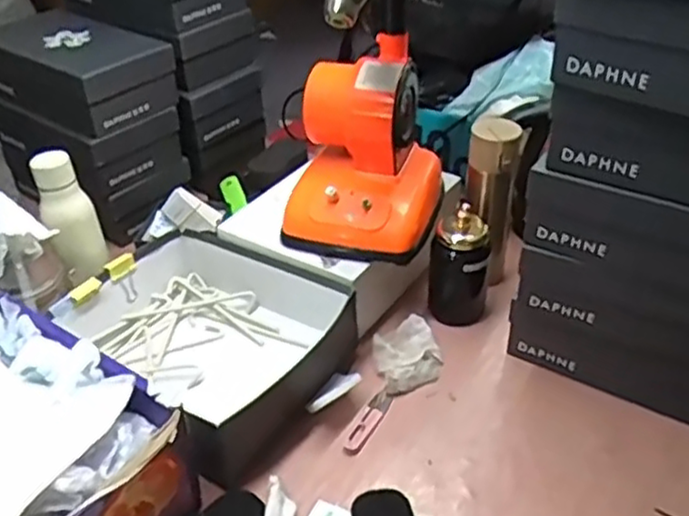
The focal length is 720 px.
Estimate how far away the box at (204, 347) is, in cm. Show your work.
Opposite edges: (60, 299), (237, 482)
Actual size ≈ 32.1 cm
Apparent size = √((237 - 60)² + (482 - 299)²) = 255 px
Distance = focal length · actual size / apparent size = 720 · 32.1 / 255 = 90.6 cm
